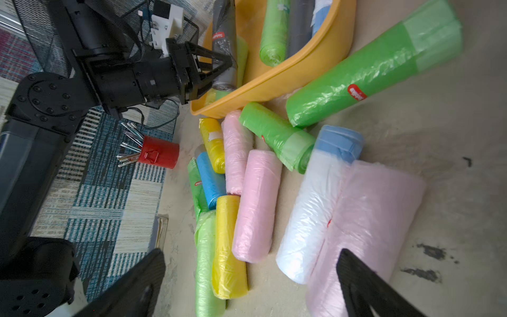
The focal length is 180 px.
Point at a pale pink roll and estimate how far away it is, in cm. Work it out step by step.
Position in the image: (257, 204)
Opposite edges: (239, 203), (275, 209)
Apparent size = √((275 - 239)² + (209 - 203)²) = 36 px
Real size ≈ 4.9 cm
Distance = focal length × real size / apparent size = 180 × 4.9 / 36 = 24.5 cm
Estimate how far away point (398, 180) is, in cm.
12.7
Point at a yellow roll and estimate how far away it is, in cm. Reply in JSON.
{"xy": [229, 283], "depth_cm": 24.8}
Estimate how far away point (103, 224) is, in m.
0.64
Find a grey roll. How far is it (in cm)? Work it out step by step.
Position in the image: (220, 11)
Opposite edges: (212, 45), (236, 45)
Apparent size = 236 - 212 = 24 px
Real size ≈ 4.3 cm
Distance = focal length × real size / apparent size = 180 × 4.3 / 24 = 32.2 cm
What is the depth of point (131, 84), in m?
0.25
